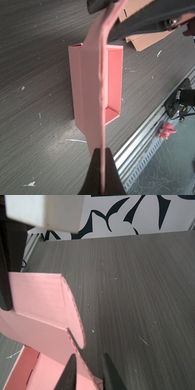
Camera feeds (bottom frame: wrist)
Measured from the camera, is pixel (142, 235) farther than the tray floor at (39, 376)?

Yes.

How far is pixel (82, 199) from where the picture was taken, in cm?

Pixel (82, 199) lies at roughly 6.5 centimetres from the camera.

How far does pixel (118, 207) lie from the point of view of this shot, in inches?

Relative to the camera, pixel (118, 207) sits at a depth of 20.3 inches.

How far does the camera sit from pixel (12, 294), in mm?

Seen from the camera, pixel (12, 294) lies at a depth of 112 millimetres.

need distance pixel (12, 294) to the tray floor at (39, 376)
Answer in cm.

A straight line from pixel (12, 294) to the tray floor at (39, 376) would be 19.5 centimetres long.

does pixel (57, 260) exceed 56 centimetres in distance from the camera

No.

